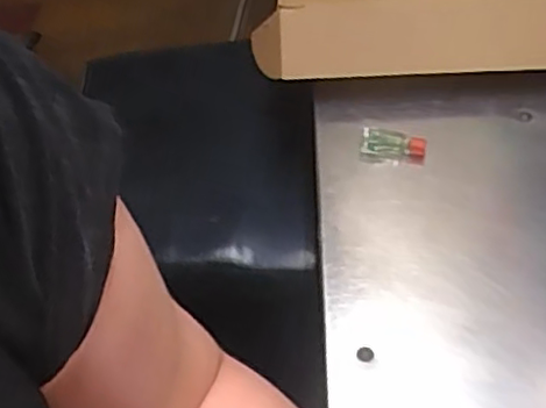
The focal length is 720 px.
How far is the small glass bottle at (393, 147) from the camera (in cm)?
60.8
